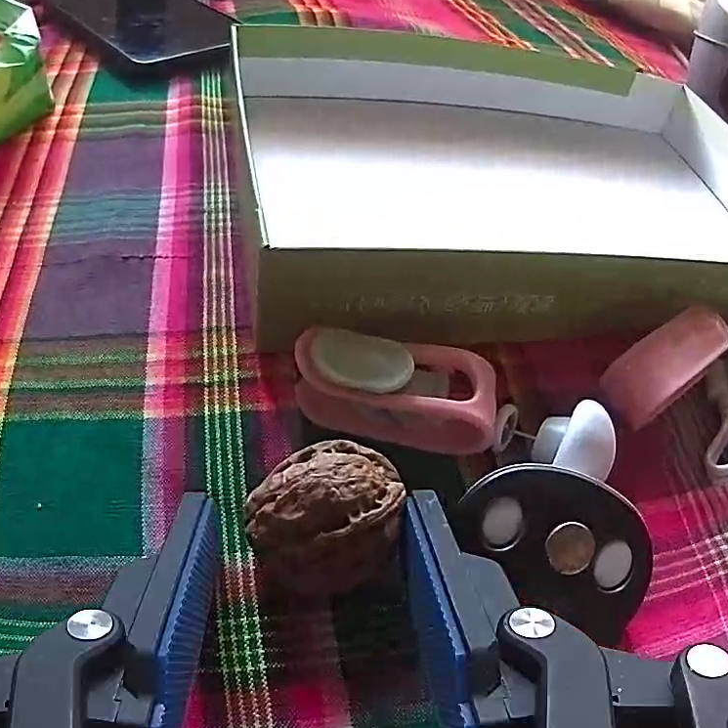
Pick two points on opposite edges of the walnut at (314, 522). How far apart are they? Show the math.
Real size ≈ 3.1 cm
Edges: (251, 545), (404, 491)
Size in the image = √((404 − 251)² + (545 − 491)²) = 162 px
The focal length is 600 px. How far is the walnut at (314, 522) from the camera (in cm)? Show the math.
Distance = focal length × real size ÷ size in the image = 600 × 3.1 ÷ 162 = 11.5 cm
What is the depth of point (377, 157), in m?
0.222
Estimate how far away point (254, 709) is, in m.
0.103
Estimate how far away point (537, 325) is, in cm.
16.4
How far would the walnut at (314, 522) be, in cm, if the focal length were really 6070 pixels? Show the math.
Distance = focal length × real size ÷ size in the image = 6070 × 3.1 ÷ 162 = 116.2 cm
